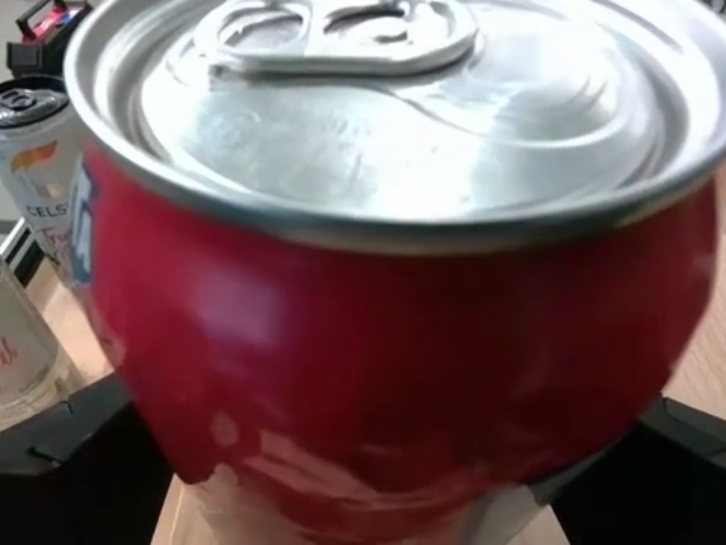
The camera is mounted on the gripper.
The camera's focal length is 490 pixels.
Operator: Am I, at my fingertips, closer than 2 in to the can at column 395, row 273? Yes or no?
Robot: no
